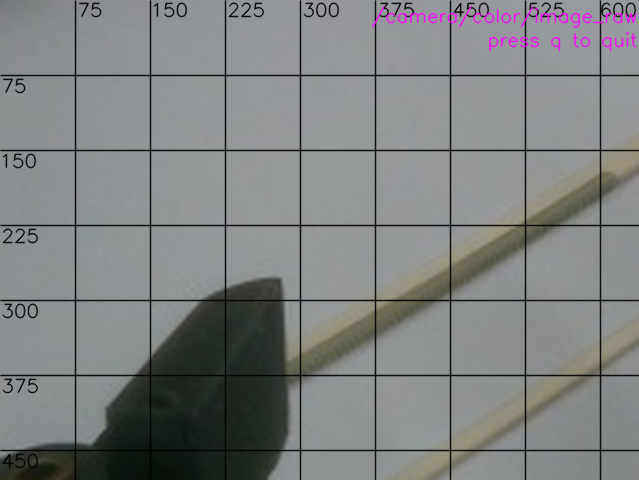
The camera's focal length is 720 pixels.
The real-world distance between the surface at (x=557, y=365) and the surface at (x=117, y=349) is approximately 0.15 meters.
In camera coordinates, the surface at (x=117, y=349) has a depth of 0.25 meters.
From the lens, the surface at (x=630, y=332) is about 0.21 meters away.
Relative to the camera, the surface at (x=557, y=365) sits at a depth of 0.21 meters.
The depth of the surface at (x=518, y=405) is 0.21 meters.
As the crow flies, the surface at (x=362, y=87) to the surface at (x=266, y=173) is 0.05 meters.
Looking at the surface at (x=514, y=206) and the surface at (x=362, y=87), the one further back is the surface at (x=362, y=87).
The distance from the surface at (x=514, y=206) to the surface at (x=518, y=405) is 0.07 meters.
